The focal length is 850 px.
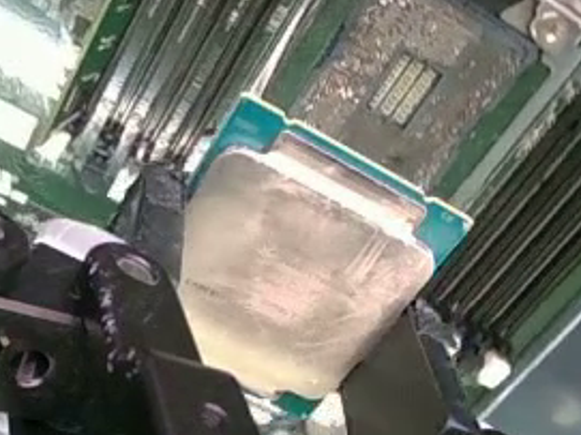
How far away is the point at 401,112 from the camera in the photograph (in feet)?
0.837

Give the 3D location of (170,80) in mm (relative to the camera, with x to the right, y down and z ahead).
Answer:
(-35, -39, 249)

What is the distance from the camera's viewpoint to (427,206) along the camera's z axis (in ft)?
0.478

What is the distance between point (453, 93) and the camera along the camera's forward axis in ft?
0.831

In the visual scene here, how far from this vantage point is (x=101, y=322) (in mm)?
99

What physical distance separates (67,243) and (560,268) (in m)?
0.199

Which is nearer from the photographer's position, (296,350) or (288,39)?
(296,350)

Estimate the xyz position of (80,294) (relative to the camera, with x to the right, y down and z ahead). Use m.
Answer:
(-0.027, 0.010, 0.109)

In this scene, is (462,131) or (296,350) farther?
(462,131)

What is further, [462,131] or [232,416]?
[462,131]

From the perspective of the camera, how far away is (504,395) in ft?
0.978

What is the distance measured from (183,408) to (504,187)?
0.202 meters

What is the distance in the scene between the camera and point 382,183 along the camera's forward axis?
144mm

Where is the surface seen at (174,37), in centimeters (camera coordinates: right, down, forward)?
(-3.3, -5.0, 24.4)

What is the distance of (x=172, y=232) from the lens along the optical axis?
0.130 meters

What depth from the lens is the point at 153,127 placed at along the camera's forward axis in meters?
0.255

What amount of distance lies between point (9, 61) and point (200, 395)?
0.187 m

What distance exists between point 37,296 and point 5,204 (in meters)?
0.173

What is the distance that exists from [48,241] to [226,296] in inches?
1.46

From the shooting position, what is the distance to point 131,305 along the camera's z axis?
4.04 inches

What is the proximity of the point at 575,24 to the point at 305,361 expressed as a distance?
14.0 cm

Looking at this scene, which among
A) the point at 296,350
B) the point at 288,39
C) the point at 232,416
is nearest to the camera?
the point at 232,416

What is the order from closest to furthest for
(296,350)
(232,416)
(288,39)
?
(232,416)
(296,350)
(288,39)
